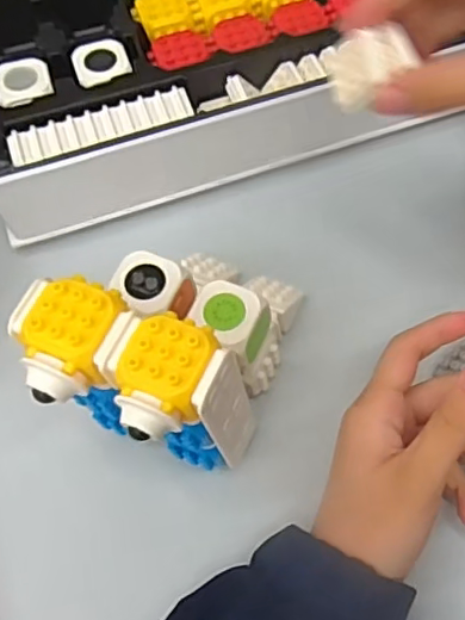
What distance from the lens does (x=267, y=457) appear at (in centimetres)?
33.4

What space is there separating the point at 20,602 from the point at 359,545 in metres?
0.17

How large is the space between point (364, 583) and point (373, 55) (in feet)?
0.71

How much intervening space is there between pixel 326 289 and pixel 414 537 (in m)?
0.16

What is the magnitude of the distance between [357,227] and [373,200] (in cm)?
2.0

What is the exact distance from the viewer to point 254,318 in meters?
0.30

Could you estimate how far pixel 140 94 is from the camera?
39.2cm

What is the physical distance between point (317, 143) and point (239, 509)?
0.22 metres

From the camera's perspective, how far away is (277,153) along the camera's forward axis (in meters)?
0.41

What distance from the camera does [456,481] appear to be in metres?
0.30

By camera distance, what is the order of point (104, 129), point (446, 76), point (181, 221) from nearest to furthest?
1. point (446, 76)
2. point (104, 129)
3. point (181, 221)

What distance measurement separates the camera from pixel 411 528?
0.26 m

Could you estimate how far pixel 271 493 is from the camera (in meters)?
0.32

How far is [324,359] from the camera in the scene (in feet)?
1.18

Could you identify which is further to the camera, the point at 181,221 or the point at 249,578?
the point at 181,221

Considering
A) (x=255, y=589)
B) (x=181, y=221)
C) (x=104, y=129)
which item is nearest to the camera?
(x=255, y=589)

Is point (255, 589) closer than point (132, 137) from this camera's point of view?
Yes

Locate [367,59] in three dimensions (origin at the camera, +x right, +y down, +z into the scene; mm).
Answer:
(57, -103, 276)

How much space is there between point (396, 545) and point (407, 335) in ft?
0.32

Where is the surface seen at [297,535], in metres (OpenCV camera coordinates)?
(0.030, 0.102, 0.292)

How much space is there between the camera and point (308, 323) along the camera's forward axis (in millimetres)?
373

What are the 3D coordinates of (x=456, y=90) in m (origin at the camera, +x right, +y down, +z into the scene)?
(0.088, -0.085, 0.255)
